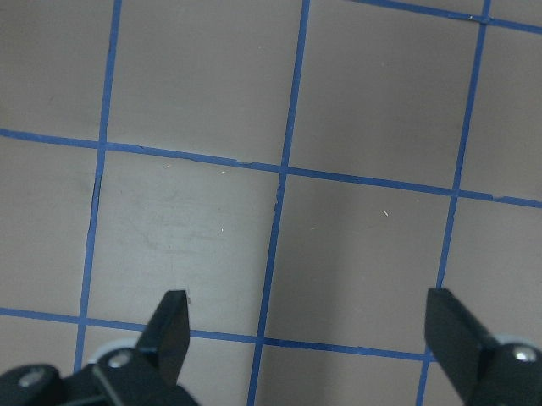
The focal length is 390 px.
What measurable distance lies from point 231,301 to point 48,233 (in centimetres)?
25.8

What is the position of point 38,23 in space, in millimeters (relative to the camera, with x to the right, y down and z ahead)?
(-306, -237, 509)

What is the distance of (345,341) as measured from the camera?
54.6 cm

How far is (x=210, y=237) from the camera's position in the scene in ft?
1.744

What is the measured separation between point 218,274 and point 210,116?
214 mm

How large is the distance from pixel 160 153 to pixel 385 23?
355 mm

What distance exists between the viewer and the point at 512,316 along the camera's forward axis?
1.835ft

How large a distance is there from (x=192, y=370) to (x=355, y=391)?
22.7cm

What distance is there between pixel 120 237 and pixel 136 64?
0.754ft

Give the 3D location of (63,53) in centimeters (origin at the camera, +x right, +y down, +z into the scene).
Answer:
(-27.4, -19.8, 51.2)

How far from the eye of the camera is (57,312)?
52.1cm

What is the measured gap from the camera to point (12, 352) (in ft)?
1.697

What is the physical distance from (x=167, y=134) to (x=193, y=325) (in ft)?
0.851

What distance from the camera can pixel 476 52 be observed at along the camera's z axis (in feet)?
1.798

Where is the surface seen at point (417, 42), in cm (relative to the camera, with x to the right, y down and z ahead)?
(19.9, -22.4, 54.3)

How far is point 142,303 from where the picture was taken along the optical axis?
1.733 ft

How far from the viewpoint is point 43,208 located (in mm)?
517

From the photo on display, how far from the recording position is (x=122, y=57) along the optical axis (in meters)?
0.517
